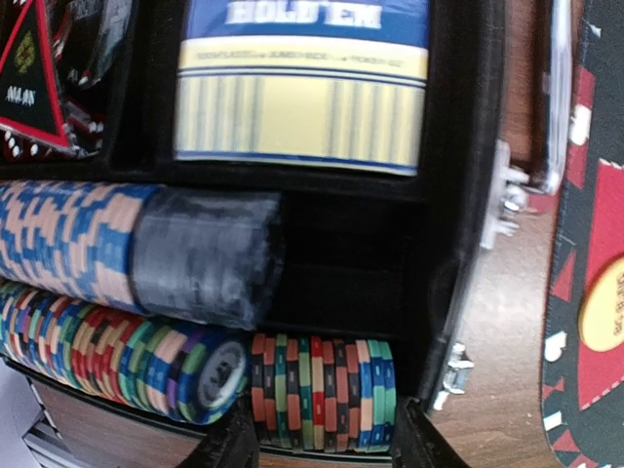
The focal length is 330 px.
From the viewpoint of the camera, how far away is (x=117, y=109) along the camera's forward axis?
87 mm

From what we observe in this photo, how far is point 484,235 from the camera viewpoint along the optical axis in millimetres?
76

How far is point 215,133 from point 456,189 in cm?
6.3

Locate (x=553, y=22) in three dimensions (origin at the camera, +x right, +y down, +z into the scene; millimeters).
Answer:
(82, -78, 78)

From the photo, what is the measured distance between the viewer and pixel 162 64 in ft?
0.31

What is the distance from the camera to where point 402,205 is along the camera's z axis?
0.10m

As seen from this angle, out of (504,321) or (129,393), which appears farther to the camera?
(504,321)

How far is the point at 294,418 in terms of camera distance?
0.08 m

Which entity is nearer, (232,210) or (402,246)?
(232,210)

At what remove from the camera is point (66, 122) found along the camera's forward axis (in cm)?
7.5

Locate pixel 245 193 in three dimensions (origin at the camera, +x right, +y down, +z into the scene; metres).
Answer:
(-0.020, -0.013, 0.084)

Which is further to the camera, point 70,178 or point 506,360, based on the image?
point 506,360

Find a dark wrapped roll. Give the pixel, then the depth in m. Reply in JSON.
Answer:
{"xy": [205, 253], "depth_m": 0.073}

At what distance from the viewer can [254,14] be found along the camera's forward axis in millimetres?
72

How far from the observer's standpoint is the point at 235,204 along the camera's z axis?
0.08m

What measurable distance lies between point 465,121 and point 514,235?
62 millimetres

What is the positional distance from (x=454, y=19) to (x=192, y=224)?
0.09 meters

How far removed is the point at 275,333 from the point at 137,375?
0.05 metres
